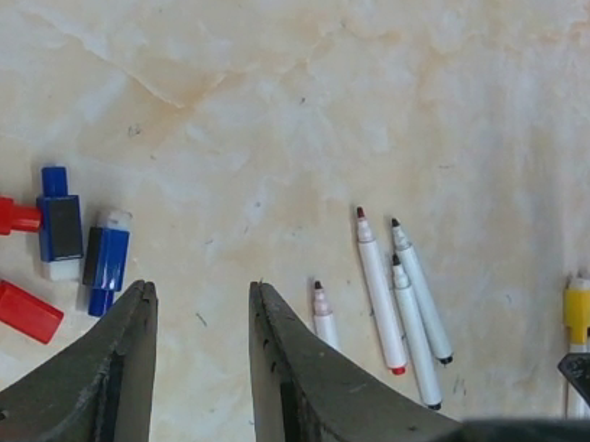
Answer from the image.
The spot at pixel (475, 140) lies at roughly 0.372 m from the camera.
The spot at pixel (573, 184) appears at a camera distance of 0.436 m.
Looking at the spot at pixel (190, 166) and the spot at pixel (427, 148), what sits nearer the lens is the spot at pixel (190, 166).
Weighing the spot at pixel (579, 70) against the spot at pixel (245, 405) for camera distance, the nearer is the spot at pixel (245, 405).
